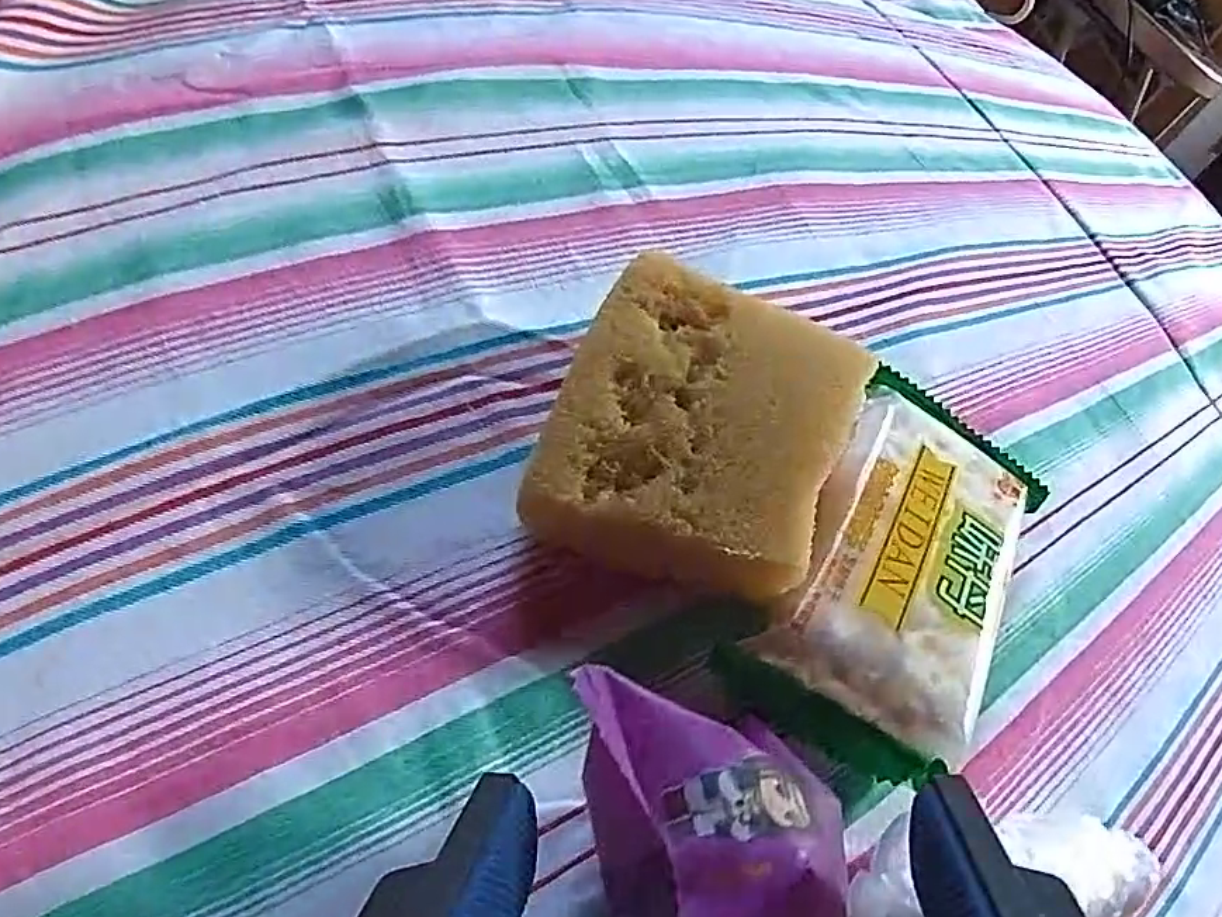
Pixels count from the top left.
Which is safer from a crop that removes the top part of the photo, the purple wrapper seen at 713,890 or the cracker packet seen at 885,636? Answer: The purple wrapper
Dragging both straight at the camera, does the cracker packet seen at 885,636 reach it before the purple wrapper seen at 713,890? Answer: No
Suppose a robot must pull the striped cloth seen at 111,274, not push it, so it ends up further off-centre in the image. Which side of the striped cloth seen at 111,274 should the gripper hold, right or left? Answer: Left
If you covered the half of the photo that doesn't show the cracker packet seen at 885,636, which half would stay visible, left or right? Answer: Right
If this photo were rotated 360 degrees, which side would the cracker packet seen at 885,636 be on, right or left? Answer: Right
